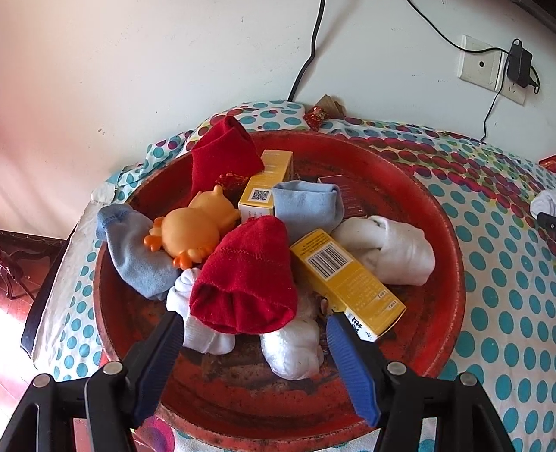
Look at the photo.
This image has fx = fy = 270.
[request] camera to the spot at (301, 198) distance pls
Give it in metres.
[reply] 0.197 meters.
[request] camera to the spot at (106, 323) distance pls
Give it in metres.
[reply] 0.157 meters.
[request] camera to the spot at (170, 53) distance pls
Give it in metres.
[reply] 0.370 meters.
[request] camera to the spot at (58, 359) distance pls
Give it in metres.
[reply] 0.284 meters.
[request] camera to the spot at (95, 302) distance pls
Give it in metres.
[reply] 0.167 meters.
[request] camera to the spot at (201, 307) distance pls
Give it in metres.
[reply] 0.140 meters.
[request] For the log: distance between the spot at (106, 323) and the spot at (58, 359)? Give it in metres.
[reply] 0.303 meters.
